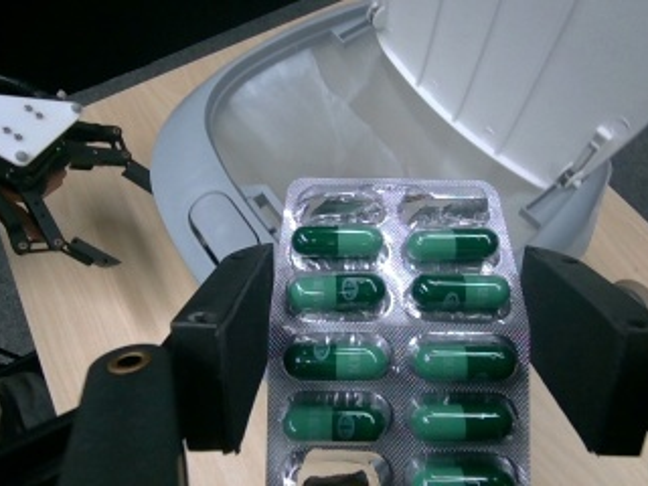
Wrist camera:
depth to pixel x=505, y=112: 21.4 centimeters
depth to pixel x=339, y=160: 29.6 centimeters
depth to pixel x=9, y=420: 50.1 centimeters
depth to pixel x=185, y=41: 142.2 centimeters
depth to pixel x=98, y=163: 39.2 centimeters
